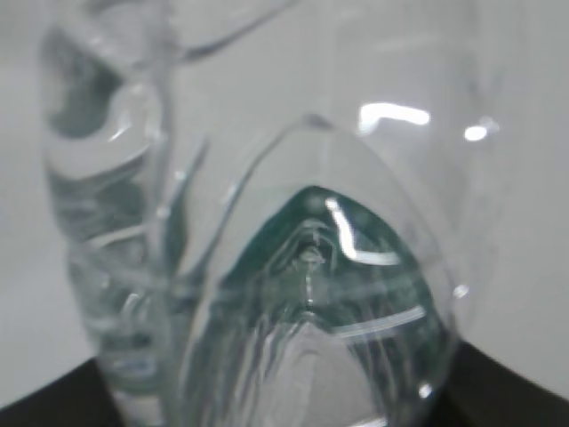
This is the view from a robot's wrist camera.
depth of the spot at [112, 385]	6.9 centimetres
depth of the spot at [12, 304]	20.4 centimetres
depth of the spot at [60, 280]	23.5 centimetres
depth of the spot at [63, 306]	24.1 centimetres
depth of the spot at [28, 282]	21.2 centimetres
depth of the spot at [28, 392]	22.5 centimetres
